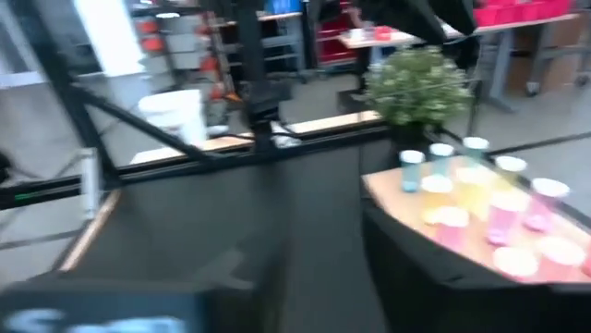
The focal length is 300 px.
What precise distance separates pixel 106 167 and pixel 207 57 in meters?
2.533

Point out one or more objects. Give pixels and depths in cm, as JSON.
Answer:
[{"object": "shelf", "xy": [480, 245], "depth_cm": 34.9}]

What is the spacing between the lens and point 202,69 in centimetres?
287.6

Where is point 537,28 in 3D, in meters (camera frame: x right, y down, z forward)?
(2.216, -1.278, 2.713)

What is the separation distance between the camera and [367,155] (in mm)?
655

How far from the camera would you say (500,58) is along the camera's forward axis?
2.862m

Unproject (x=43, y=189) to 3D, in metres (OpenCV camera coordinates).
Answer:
(-0.582, 0.050, 0.678)

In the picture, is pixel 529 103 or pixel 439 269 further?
pixel 529 103

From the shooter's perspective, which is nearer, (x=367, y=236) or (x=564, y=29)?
(x=367, y=236)

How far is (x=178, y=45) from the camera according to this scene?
93.82 inches

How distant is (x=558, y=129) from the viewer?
7.523 ft

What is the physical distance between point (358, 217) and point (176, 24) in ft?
8.041

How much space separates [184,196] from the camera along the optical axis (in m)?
0.610

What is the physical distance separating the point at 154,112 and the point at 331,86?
2.421m

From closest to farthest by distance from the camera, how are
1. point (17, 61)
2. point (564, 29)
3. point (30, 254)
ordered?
point (30, 254)
point (564, 29)
point (17, 61)

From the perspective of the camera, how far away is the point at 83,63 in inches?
176.58

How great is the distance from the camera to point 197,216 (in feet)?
1.788

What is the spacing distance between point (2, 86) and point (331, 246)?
568.6cm
